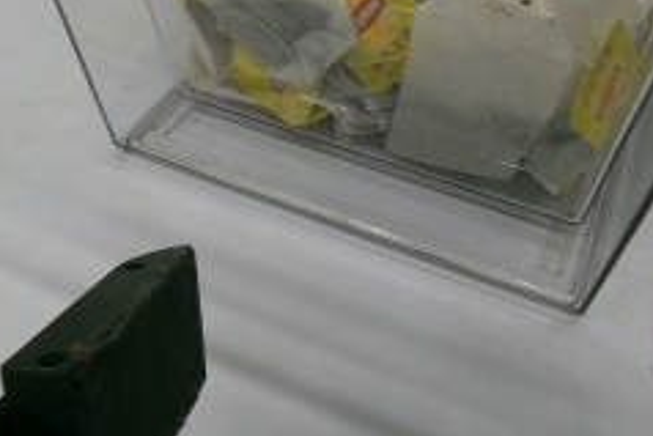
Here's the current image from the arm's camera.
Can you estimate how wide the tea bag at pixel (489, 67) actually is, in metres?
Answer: Around 0.038 metres
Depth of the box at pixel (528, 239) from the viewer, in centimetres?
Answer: Around 17.9 centimetres
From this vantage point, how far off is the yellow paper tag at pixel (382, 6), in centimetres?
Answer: Around 15.1 centimetres
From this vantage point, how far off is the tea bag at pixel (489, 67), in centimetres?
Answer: Around 14.6 centimetres
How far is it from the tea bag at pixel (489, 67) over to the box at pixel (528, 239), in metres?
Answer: Around 0.056 metres
